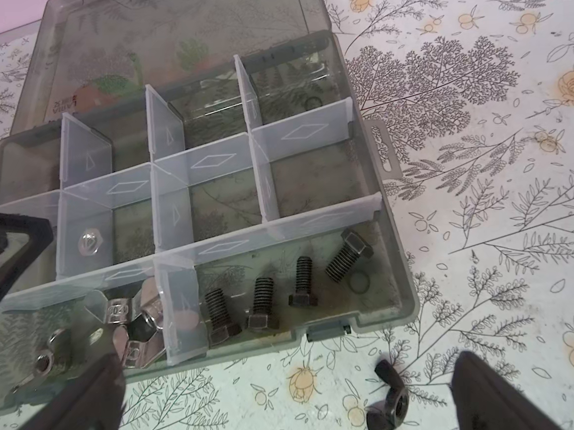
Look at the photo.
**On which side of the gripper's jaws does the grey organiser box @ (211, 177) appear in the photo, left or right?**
Left.

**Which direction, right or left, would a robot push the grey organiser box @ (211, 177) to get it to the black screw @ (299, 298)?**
Right.

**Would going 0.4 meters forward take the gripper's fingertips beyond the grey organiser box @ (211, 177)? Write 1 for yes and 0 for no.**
1

